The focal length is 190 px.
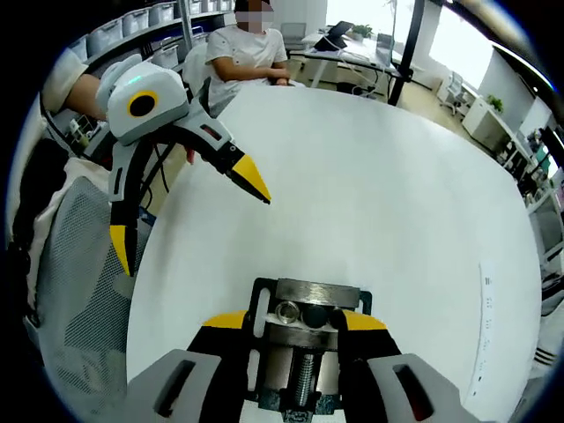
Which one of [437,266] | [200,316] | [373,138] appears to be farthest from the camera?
[373,138]

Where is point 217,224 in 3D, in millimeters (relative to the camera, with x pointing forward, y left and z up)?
(241, 101, 1)

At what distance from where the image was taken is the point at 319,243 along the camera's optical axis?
23.1cm

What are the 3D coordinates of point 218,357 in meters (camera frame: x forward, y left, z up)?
(0.057, 0.029, -0.053)

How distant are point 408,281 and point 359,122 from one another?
13.35 inches

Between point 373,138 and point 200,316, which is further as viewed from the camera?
point 373,138

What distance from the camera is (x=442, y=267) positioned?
8.38 inches

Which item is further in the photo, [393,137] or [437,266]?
[393,137]

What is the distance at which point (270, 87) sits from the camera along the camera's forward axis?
1.423 feet

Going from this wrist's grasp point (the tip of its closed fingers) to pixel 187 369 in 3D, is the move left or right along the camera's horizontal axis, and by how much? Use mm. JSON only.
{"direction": "left", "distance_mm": 45}

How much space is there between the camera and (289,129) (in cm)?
33.3

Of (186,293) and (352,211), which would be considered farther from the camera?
(352,211)

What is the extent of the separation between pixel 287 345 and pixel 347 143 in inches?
13.20

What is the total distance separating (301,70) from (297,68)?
0.193 meters

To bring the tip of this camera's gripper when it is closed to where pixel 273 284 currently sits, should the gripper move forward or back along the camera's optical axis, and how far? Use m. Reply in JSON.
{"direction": "forward", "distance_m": 0.076}

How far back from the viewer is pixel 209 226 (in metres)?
0.239

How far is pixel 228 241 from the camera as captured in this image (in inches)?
9.09

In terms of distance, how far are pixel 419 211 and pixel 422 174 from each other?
0.326 ft

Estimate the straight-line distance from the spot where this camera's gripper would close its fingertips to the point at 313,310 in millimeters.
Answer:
21

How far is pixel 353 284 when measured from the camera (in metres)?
0.208

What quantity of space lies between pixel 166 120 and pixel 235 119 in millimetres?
266

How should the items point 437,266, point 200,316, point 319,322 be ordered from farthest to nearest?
1. point 437,266
2. point 200,316
3. point 319,322

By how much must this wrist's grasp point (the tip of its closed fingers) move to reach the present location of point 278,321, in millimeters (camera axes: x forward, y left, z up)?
(25, 16, -24)

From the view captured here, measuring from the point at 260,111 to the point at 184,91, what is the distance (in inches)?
11.40

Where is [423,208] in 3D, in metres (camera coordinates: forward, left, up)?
(0.258, -0.223, 0.028)

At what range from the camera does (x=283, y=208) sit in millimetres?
253

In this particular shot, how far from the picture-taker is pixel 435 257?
0.722 ft
